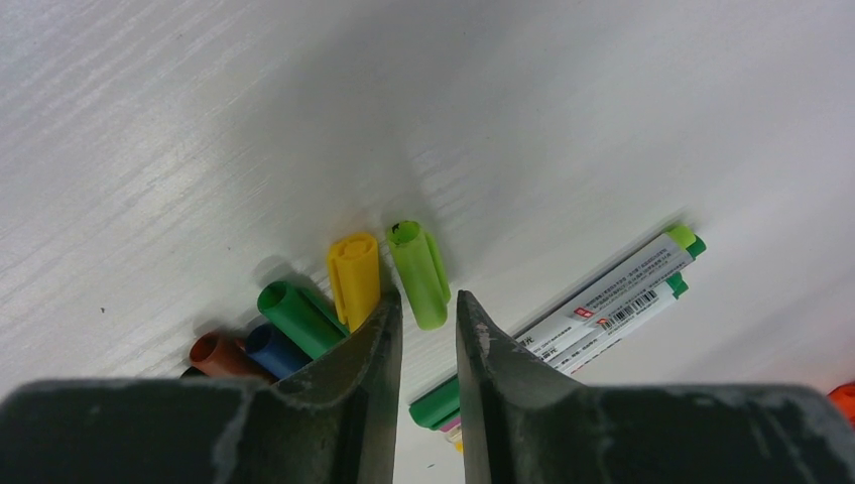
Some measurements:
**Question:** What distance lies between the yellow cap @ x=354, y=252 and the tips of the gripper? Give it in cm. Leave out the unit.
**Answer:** 3.8

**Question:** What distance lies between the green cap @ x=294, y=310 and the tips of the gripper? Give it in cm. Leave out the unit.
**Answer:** 4.5

